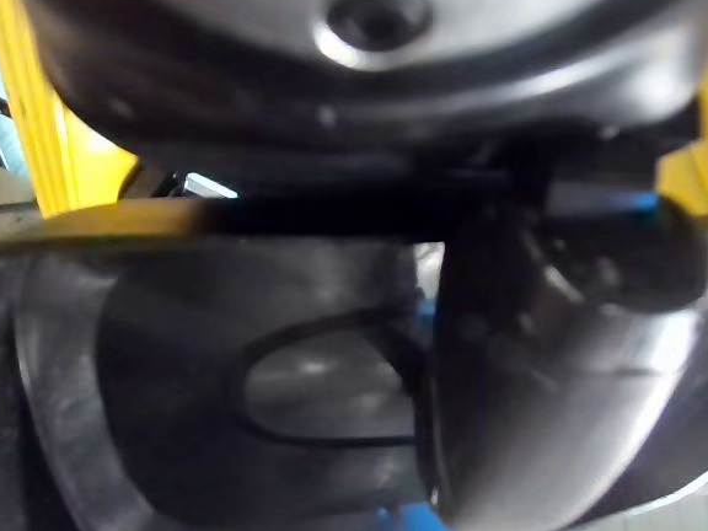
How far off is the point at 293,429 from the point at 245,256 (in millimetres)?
64

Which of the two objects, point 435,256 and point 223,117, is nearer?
point 223,117

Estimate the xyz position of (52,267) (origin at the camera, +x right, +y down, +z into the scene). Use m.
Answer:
(-0.078, 0.001, 0.098)

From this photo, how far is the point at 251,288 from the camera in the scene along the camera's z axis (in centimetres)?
10.4

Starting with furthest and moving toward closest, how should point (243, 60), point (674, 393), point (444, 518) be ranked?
point (674, 393) > point (444, 518) > point (243, 60)

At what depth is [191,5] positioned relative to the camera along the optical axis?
0.150 ft

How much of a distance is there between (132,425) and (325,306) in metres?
0.08

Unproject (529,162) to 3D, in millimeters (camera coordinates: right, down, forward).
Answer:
(26, -15, 55)

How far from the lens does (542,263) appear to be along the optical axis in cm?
4.9

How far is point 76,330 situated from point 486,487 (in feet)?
0.38

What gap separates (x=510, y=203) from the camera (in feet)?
0.18

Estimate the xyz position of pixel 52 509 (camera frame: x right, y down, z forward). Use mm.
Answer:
(-101, 82, 123)

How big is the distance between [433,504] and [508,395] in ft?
0.13

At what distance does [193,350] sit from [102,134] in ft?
0.22

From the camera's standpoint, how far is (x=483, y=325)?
0.193 feet

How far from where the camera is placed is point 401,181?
0.06m

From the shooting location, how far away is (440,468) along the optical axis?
7.7 cm

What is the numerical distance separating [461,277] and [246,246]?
4.0 centimetres

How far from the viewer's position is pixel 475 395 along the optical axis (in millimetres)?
64

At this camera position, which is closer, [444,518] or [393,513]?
[444,518]

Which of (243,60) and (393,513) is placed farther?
(393,513)

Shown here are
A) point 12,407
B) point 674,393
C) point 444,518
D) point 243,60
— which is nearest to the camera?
point 243,60

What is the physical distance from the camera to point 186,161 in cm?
6.7
